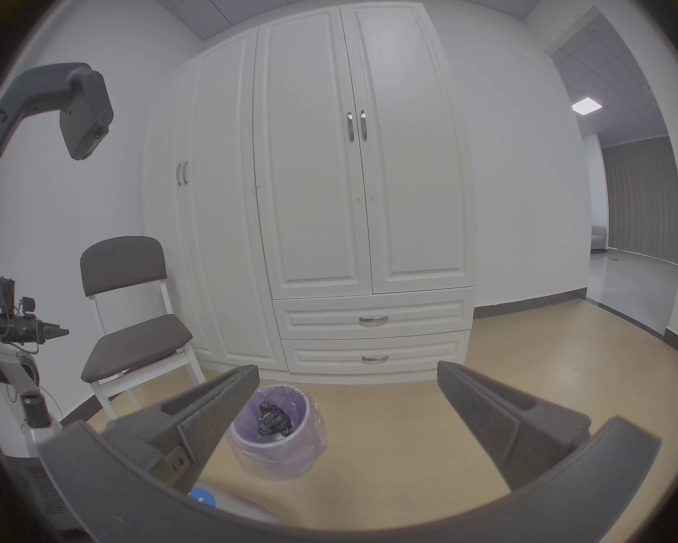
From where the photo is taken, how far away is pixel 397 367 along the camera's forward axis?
0.75 meters

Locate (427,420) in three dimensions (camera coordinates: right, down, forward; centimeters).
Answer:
(32.0, 54.5, 56.3)

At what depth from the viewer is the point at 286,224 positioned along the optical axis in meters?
0.68

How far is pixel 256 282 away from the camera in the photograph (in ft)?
2.46

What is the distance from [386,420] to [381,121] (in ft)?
3.51

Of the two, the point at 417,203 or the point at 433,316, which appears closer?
the point at 417,203

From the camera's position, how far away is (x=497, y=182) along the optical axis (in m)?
0.97

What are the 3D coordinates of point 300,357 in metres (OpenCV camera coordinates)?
(-0.170, 0.377, 0.803)

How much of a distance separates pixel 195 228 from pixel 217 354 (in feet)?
2.11

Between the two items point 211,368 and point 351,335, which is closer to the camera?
point 351,335

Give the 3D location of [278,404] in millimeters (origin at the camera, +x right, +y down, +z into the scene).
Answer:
(-191, 414, 520)

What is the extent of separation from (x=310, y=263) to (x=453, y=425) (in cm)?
78.8

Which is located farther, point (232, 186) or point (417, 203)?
point (232, 186)

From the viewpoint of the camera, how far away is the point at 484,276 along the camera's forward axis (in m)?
1.12

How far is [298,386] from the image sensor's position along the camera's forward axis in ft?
2.74

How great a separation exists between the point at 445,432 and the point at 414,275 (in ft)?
1.87

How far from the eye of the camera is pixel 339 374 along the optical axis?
0.80m

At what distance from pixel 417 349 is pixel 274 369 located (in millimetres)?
654

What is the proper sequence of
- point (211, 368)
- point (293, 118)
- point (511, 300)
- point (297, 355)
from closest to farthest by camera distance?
point (293, 118) → point (297, 355) → point (211, 368) → point (511, 300)

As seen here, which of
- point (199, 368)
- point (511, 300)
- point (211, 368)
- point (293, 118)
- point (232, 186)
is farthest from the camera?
point (511, 300)

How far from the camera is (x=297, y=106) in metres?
0.58

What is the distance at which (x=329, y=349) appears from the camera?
2.530 feet

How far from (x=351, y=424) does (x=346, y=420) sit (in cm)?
2.7
